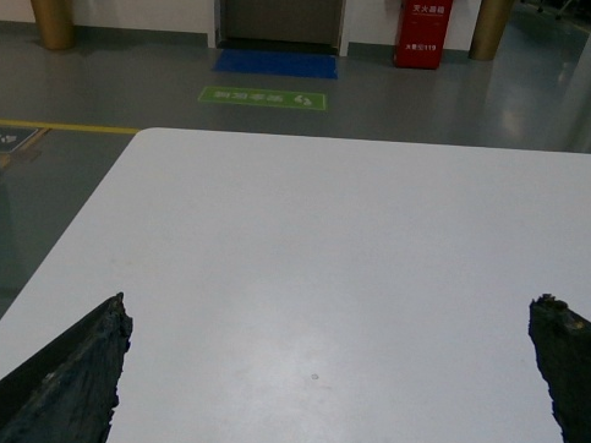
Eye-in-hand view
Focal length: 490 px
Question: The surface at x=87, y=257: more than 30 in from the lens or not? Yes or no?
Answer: No

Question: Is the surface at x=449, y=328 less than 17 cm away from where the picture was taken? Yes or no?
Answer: No

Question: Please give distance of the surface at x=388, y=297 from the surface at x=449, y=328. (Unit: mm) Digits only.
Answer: 56

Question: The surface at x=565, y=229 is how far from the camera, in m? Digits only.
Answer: 0.551

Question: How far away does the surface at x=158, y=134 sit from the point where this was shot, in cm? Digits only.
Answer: 70.9

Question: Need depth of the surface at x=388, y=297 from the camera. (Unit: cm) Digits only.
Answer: 42.7

